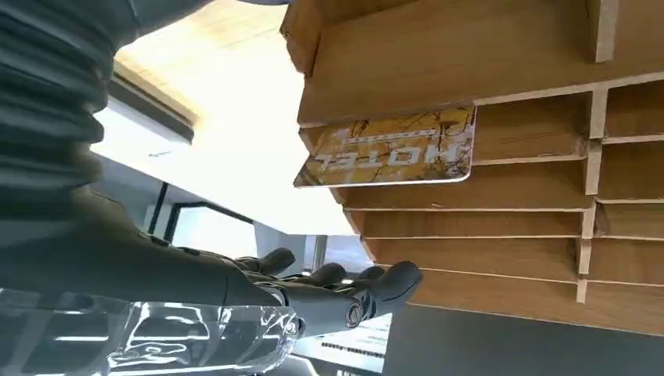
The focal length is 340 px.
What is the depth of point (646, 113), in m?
0.097
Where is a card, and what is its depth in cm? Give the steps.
Position in the image: (392, 150)
Edge pixels: (310, 150), (472, 143)
Span in the image = √((472 − 310)² + (150 − 143)²) = 162 px
Actual span ≈ 5.2 cm
Depth = focal length × actual span ÷ span in the image = 340 × 5.2 ÷ 162 = 10.9 cm
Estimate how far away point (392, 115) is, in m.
0.113
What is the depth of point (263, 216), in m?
0.622
